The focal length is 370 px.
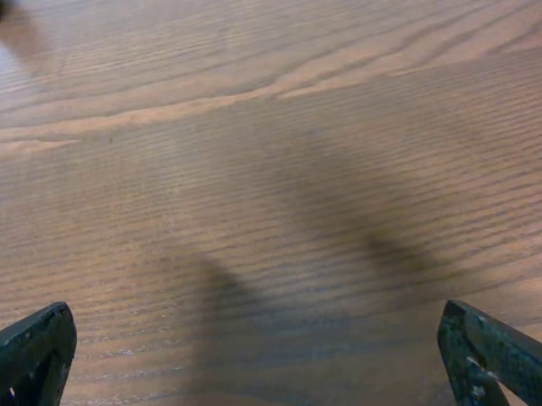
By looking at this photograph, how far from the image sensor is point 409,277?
0.565 ft

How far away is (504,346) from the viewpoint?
75mm

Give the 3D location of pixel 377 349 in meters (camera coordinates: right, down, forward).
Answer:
(0.045, 0.061, 0.156)

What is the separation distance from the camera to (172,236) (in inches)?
7.71

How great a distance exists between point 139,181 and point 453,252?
0.176 meters

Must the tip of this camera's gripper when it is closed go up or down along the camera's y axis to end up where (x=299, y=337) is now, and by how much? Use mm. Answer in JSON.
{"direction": "down", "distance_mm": 25}

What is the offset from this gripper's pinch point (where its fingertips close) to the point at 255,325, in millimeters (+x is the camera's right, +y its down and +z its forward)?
(-2, 21, 71)

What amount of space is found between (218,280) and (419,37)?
22.7 cm

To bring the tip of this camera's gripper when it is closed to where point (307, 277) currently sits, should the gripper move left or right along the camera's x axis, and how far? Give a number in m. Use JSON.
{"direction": "right", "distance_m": 0.023}

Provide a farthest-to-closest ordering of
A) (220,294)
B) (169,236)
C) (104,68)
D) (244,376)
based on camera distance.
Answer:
1. (104,68)
2. (169,236)
3. (220,294)
4. (244,376)

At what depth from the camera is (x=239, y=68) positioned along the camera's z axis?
0.272 metres

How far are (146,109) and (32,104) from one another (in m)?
0.100

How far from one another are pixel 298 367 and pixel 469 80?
0.207 meters

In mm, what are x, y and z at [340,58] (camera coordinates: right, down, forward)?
(50, -105, 267)

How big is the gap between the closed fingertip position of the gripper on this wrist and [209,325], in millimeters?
80

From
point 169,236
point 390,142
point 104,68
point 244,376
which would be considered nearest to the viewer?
point 244,376

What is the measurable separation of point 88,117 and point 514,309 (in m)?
0.277

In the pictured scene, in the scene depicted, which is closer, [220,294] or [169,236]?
[220,294]

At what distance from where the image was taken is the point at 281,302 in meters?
0.171

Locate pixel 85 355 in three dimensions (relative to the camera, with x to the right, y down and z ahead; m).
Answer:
(-0.086, 0.071, 0.165)

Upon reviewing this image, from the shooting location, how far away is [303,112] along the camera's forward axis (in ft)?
0.787

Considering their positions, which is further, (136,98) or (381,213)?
(136,98)

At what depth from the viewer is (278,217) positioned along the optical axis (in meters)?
0.197

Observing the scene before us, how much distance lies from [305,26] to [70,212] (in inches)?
8.85

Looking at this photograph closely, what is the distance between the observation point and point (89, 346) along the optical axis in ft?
0.547

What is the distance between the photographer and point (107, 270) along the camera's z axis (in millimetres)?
188

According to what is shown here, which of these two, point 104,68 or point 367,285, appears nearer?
point 367,285
